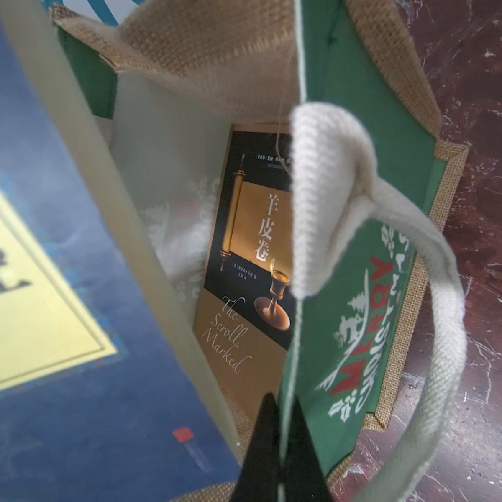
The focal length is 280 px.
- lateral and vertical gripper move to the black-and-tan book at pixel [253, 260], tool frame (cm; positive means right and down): -2.2, 2.3
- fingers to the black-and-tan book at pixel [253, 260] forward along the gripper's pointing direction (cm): 13.7
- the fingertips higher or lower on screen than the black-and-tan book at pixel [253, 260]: lower
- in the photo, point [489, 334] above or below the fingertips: above
